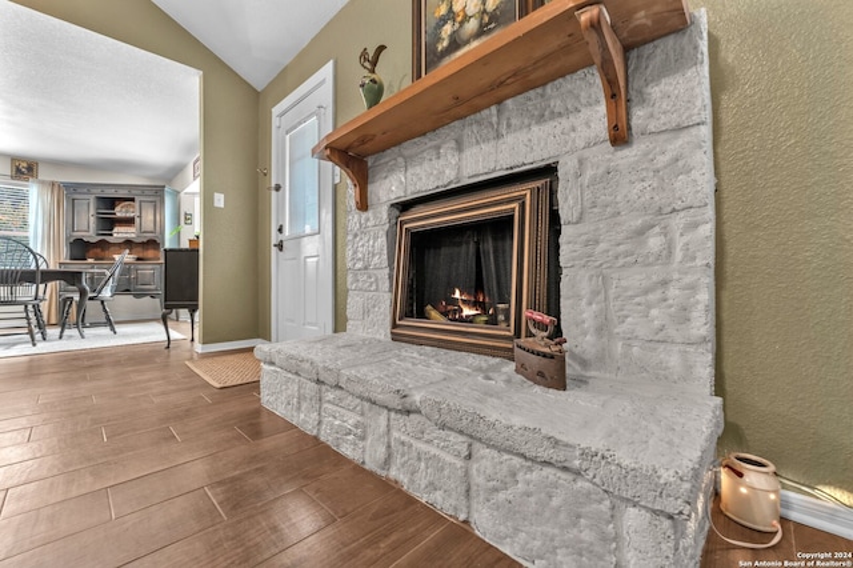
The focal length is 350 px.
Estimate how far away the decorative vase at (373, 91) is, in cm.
173.4
